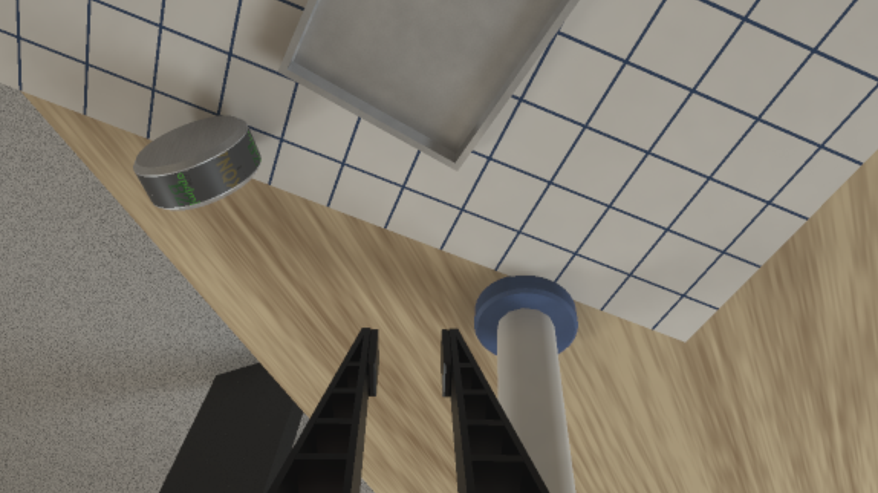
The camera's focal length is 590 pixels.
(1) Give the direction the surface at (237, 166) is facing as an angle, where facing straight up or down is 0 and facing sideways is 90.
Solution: 65 degrees
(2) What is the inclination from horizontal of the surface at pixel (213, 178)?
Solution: 38 degrees
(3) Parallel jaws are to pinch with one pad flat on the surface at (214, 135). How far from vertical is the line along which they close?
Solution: 90 degrees
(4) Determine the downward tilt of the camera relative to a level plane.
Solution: 53 degrees
